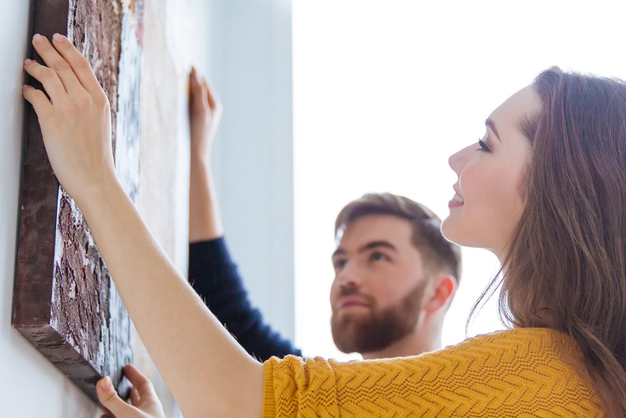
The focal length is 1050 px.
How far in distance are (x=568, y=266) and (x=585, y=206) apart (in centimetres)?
7

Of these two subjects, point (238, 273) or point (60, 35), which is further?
point (238, 273)

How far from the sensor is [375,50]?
246cm

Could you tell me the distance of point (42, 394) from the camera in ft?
3.61

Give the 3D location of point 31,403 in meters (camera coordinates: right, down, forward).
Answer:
(-0.28, 0.19, 1.07)

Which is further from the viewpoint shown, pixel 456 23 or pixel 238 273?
pixel 456 23

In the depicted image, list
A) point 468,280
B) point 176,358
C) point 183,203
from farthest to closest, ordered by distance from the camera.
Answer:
point 468,280 → point 183,203 → point 176,358

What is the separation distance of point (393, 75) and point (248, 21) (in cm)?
37

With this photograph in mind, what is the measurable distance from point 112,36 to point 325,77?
121 centimetres

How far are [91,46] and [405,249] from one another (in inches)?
39.6

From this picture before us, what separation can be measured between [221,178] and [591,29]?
3.03ft

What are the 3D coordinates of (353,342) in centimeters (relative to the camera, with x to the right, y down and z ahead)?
(8, 26, 202)

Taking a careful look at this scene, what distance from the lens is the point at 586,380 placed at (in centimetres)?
108

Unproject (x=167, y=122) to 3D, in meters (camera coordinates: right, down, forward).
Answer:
(-0.23, -0.14, 1.71)

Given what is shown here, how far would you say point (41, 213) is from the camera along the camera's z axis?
3.39 feet

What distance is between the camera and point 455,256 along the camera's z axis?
213 centimetres

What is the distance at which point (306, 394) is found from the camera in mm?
974

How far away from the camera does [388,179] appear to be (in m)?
2.37

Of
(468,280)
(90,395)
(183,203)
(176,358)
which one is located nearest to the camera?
(176,358)

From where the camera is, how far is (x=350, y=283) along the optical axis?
2.07 metres

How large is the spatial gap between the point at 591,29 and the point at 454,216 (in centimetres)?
129

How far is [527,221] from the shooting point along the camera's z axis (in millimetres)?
1214
